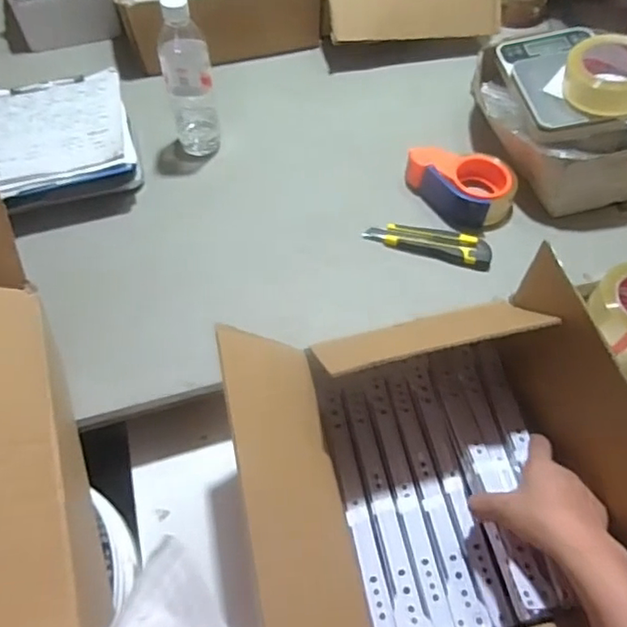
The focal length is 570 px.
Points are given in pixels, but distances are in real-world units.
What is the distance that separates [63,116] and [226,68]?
270mm

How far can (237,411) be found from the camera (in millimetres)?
516

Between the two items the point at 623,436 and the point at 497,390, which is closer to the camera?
the point at 623,436

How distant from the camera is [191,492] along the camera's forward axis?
2.245 feet

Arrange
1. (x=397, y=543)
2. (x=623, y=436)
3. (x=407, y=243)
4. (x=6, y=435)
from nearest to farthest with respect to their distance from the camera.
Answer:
(x=6, y=435) < (x=623, y=436) < (x=397, y=543) < (x=407, y=243)

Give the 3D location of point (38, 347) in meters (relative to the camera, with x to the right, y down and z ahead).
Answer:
(-0.241, 0.029, 0.509)

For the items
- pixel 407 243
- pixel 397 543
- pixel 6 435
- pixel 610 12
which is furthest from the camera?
pixel 610 12

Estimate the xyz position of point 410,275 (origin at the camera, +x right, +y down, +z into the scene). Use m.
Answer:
(0.126, -0.051, 0.734)

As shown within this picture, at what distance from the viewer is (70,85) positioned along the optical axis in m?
0.897

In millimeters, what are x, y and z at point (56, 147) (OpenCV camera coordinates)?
(-351, -228, 773)

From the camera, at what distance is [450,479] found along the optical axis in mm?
635

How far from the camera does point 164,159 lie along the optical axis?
83.2 centimetres

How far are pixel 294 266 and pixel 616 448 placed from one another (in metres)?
0.422

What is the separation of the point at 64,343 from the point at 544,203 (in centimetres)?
62.7

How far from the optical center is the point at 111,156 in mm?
743

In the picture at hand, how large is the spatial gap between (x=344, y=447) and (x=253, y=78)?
0.622 m

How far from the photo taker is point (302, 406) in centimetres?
58.5

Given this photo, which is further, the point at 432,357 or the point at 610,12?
the point at 610,12

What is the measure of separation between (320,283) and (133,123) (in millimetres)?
385

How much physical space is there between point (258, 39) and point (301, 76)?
0.094 m

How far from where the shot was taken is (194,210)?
0.790m

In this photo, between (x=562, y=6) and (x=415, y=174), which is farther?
(x=562, y=6)

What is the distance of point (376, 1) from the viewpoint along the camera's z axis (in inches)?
34.85
